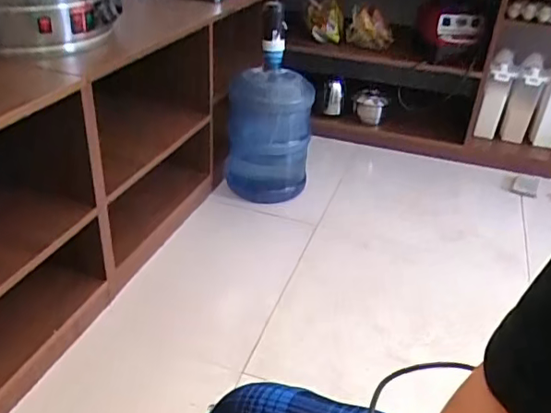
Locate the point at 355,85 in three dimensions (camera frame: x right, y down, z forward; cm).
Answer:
(32.2, -48.6, 214.3)

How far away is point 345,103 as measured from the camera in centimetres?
217.3

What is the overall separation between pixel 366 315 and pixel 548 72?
1.21 meters

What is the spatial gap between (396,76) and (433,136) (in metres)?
0.27

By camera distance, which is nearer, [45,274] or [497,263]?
[45,274]

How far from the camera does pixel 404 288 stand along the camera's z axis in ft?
4.62

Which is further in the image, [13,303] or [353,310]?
[353,310]

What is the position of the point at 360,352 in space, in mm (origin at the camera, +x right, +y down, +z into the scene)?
(204, 352, 1289)

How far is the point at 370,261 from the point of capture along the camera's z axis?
140.5 cm

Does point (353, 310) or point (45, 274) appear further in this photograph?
point (353, 310)

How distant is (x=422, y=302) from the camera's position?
140.6 cm

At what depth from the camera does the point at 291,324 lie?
1220 mm

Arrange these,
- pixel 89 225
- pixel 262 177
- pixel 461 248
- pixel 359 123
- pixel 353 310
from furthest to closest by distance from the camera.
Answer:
pixel 359 123, pixel 262 177, pixel 461 248, pixel 353 310, pixel 89 225

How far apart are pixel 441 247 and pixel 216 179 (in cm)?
75.7

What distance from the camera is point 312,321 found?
1248mm

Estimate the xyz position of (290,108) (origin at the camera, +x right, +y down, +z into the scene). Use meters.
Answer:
(0.042, -0.281, 1.531)

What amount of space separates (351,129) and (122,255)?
1.00 meters

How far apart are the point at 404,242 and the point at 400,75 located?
805mm

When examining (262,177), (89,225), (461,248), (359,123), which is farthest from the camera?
(359,123)

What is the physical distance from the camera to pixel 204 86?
4.900 feet

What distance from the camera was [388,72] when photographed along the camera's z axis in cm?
198.4

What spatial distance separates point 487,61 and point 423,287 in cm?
89.9

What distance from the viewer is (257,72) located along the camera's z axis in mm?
1609
